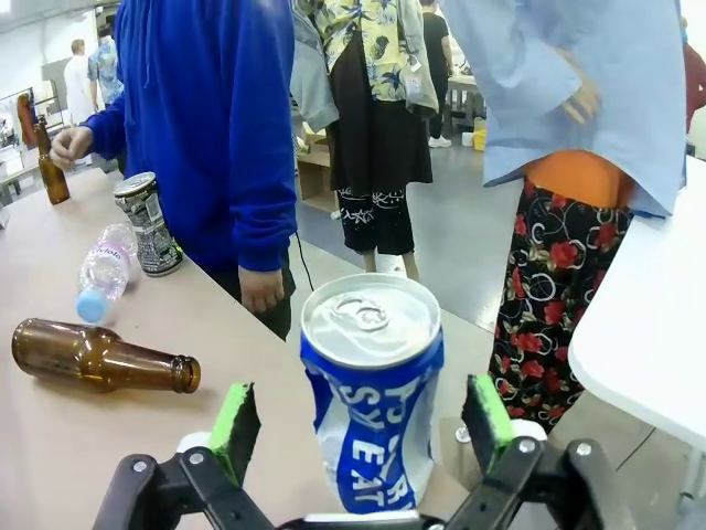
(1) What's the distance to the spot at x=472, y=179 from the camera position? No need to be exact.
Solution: 129 in.
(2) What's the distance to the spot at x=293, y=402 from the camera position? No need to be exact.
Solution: 11 in.
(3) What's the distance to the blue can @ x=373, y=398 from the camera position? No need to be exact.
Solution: 6 in.
